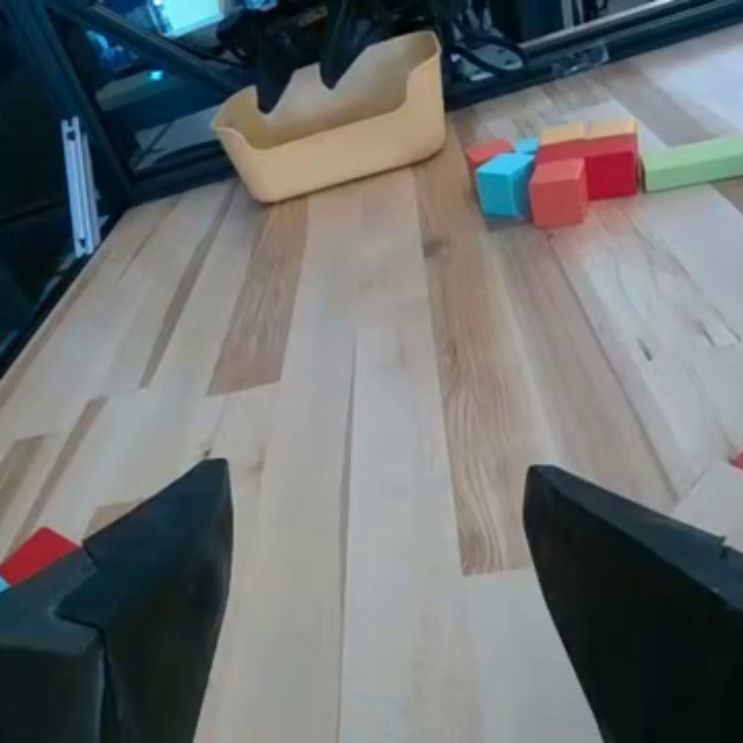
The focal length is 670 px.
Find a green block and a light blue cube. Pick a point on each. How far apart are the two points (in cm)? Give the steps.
Green block: pixel (694, 164), depth ≈ 40.3 cm
Light blue cube: pixel (506, 174), depth ≈ 43.4 cm
Offset in the image plane ≈ 10.6 cm
Depth offset = 43.4 − 40.3 = 3.1 cm
Distance = √(offset in the image plane² + depth offset²) = √(10.6² + 3.1²) = 11.0 cm
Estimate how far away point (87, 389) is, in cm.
44.3
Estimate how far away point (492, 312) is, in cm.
36.7
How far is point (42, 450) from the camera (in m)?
0.397
